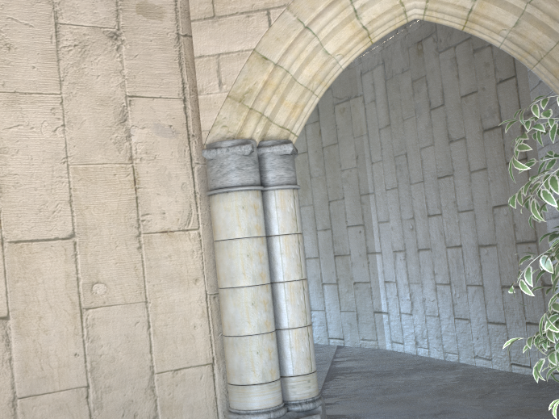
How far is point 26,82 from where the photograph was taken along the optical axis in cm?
319

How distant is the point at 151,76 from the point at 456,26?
154cm

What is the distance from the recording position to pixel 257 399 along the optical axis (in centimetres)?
338

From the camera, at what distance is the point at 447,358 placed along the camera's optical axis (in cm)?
712

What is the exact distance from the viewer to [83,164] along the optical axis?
330 cm

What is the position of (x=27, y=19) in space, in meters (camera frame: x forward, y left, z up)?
(3.22, 1.16, 0.87)

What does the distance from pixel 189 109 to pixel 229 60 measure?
33 cm

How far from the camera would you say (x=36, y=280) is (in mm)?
3120

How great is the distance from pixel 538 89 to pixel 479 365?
2579 millimetres

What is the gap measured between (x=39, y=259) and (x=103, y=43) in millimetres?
1095

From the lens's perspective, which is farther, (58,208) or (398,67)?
(398,67)

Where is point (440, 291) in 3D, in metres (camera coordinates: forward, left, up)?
(7.14, -1.58, -0.81)

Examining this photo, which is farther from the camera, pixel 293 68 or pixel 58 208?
pixel 293 68

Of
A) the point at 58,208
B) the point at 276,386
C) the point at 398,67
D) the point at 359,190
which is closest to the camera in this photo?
the point at 58,208

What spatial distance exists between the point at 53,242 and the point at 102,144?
526 millimetres

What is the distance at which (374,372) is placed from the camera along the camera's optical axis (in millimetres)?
6792

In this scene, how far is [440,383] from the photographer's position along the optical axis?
6.03 m

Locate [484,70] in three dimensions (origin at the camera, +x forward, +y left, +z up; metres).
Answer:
(6.30, -1.75, 1.19)

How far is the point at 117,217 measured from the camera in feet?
11.1

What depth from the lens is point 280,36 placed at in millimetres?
3504

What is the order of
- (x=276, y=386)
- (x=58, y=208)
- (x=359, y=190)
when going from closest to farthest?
(x=58, y=208) → (x=276, y=386) → (x=359, y=190)

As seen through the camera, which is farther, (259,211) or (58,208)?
(259,211)

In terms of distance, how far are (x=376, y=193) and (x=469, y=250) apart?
68.2 inches
